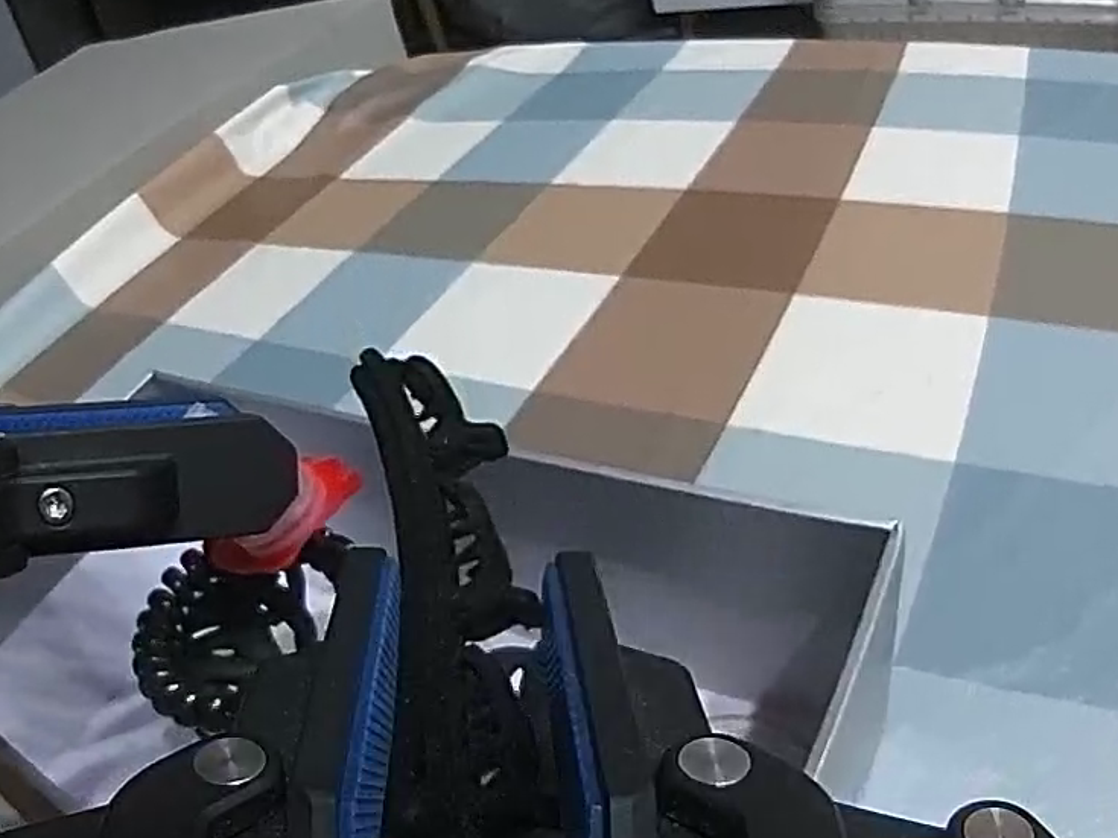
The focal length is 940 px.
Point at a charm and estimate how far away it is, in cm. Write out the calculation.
Pixel: (320, 496)
Endpoints: (231, 573), (347, 463)
Size in the image = √((347 - 231)² + (573 - 463)²) = 160 px
Real size ≈ 2.9 cm
Distance from the camera = focal length × real size / size in the image = 940 × 2.9 / 160 = 17.0 cm
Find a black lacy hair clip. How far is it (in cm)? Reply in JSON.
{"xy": [449, 496], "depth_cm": 13.8}
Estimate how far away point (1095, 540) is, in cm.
17.8
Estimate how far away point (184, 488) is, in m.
0.134
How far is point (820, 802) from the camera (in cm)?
7.0
